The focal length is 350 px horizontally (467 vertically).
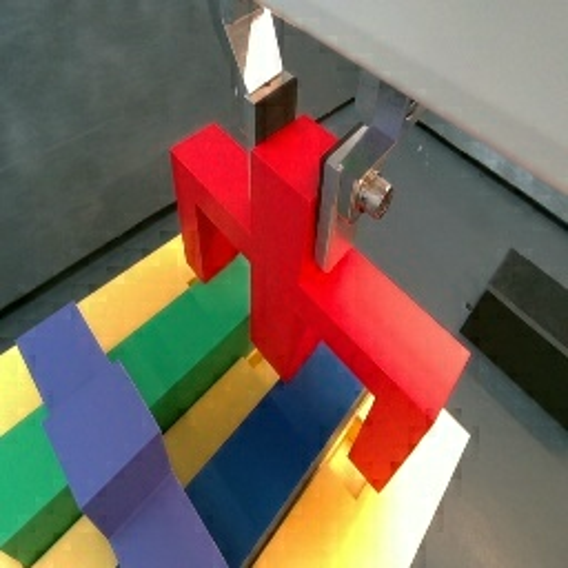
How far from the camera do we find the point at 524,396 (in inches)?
12.08

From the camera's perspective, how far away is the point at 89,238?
32.0cm

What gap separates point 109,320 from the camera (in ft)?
0.767

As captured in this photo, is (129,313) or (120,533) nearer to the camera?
(120,533)

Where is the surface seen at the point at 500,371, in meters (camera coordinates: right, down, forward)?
(0.206, 0.059, 0.318)

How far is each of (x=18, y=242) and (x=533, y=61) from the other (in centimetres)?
34.6

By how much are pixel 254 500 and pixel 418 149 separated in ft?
1.498

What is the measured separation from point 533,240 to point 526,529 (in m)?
0.281

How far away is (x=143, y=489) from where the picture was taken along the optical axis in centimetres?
13.7

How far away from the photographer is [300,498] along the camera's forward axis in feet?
0.649

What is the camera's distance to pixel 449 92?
67mm

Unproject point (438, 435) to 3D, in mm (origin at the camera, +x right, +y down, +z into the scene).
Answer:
(102, 71, 219)

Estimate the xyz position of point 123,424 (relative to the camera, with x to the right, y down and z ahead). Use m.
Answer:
(-0.056, 0.037, 0.125)

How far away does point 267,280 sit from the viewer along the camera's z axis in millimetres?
159

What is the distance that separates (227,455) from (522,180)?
1.609 ft

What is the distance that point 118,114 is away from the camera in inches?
13.09

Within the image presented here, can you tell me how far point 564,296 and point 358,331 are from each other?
315 mm

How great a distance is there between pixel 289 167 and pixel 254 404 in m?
0.126

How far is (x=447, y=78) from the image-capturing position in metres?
0.066

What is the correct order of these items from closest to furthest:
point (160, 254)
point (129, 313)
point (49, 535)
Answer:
point (49, 535)
point (129, 313)
point (160, 254)

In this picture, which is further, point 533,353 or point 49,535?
point 533,353

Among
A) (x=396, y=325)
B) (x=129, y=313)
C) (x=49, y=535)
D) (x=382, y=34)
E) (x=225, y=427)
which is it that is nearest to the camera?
(x=382, y=34)

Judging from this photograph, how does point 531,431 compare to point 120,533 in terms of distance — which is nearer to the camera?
point 120,533
